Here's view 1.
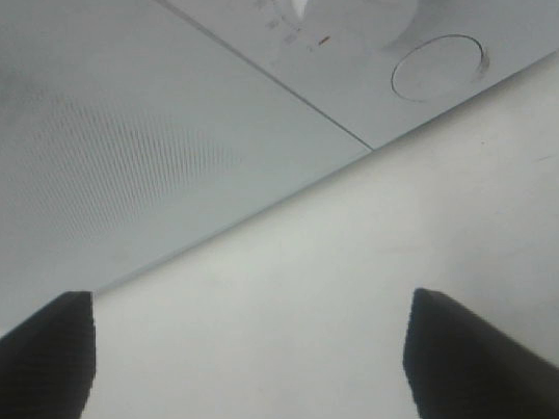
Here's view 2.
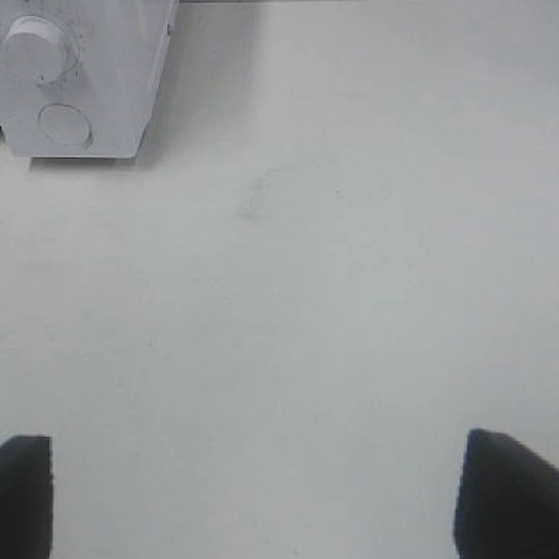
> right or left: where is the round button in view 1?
right
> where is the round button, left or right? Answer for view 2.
left
